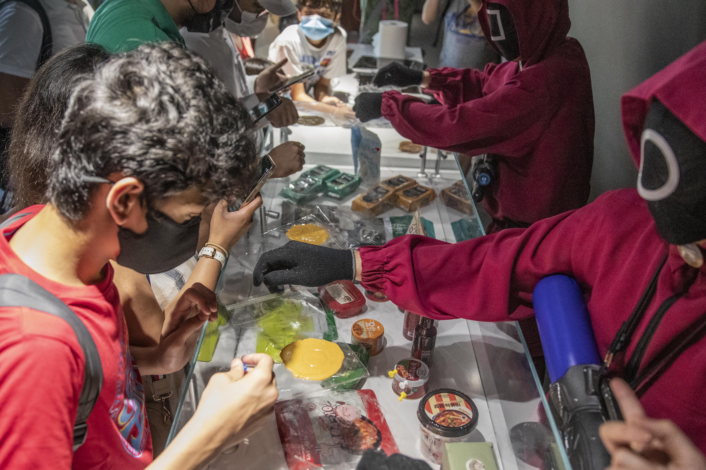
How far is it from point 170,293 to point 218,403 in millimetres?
946

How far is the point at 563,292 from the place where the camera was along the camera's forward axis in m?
1.49

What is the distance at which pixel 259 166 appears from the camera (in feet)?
6.81

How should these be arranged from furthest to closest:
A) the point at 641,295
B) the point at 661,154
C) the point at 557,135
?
the point at 557,135
the point at 641,295
the point at 661,154

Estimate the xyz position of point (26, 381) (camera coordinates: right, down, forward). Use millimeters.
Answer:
(-601, 271, 863)

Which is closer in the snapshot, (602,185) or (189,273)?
(189,273)

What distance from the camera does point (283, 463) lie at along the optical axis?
4.78ft

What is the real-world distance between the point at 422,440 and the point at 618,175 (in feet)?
6.80

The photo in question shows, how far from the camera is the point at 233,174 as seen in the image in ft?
3.58

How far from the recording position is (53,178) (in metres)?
1.04

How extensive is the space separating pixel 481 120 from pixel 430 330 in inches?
44.2

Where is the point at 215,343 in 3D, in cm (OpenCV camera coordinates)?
(-52, 41, 180)

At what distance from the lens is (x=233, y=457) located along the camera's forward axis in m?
1.46

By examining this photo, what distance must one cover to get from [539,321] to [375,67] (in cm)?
440

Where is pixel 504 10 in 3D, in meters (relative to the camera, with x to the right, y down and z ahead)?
(0.77, -1.14, 2.51)

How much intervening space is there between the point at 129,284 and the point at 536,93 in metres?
1.97

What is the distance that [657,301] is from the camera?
1.23 metres

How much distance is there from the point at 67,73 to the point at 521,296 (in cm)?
167

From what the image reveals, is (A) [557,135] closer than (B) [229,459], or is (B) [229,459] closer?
(B) [229,459]

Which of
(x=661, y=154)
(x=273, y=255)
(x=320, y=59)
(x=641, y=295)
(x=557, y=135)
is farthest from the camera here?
(x=320, y=59)

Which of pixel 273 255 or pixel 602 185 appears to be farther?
pixel 602 185

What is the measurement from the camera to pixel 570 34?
142 inches

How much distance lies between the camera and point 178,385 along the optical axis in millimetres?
1804
